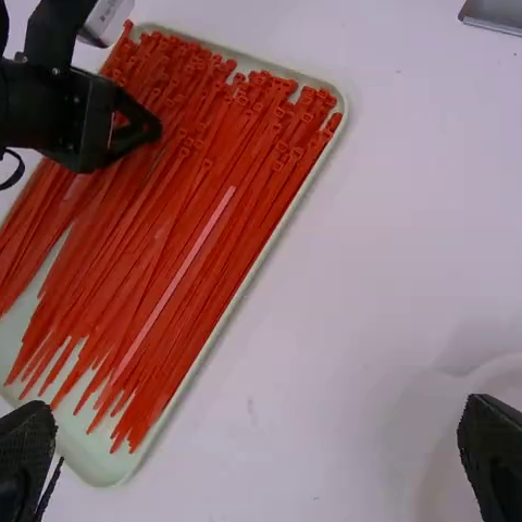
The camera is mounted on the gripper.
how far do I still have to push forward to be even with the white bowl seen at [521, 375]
118 millimeters

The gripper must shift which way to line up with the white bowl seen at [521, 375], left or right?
right

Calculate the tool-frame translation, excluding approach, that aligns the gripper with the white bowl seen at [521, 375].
right by 149 millimeters, then down by 87 millimeters

